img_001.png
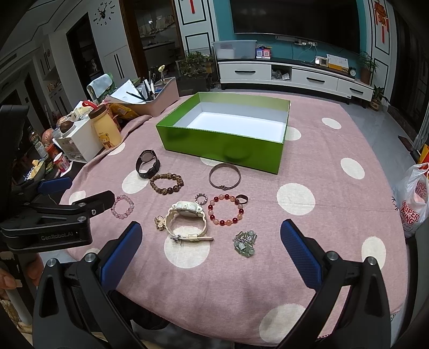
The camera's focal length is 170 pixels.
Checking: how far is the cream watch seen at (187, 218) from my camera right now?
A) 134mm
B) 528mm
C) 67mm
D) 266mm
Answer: D) 266mm
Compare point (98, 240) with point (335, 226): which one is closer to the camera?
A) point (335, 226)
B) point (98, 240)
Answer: A) point (335, 226)
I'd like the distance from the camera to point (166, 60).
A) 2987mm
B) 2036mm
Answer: A) 2987mm
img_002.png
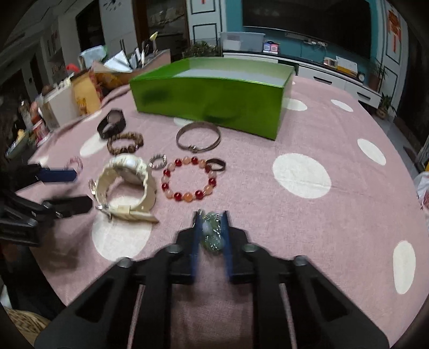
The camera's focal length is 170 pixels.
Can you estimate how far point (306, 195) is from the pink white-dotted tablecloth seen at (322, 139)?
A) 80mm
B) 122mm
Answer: B) 122mm
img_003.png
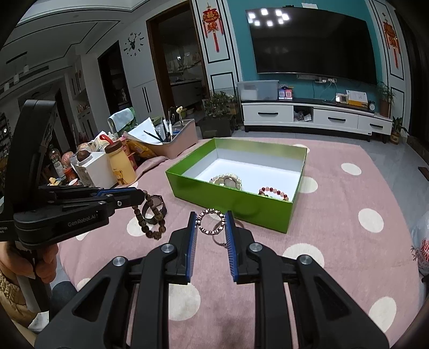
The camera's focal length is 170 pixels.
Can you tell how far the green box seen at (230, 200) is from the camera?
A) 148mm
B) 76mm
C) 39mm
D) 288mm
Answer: D) 288mm
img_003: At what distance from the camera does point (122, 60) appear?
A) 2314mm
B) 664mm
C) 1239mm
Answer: A) 2314mm
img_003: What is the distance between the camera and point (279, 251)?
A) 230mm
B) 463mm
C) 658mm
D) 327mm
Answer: A) 230mm
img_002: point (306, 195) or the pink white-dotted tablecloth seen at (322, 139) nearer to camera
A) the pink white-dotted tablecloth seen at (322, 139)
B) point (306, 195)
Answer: B) point (306, 195)
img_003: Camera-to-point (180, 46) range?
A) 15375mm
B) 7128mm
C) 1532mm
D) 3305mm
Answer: D) 3305mm
